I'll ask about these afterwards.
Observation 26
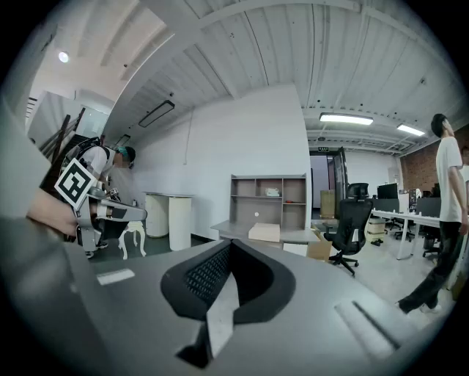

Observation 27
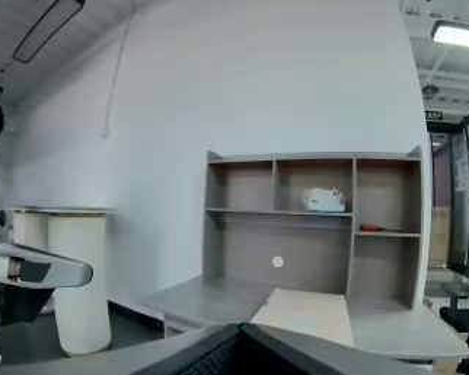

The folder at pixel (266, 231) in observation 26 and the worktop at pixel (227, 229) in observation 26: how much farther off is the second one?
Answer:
0.19 m
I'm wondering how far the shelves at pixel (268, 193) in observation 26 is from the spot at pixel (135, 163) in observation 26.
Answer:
4.11 m
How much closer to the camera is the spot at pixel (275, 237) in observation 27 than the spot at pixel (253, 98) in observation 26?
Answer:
0.57 m
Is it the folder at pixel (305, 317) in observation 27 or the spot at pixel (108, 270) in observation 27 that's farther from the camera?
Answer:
The spot at pixel (108, 270) in observation 27
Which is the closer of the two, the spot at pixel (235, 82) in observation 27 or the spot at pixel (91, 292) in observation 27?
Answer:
The spot at pixel (91, 292) in observation 27
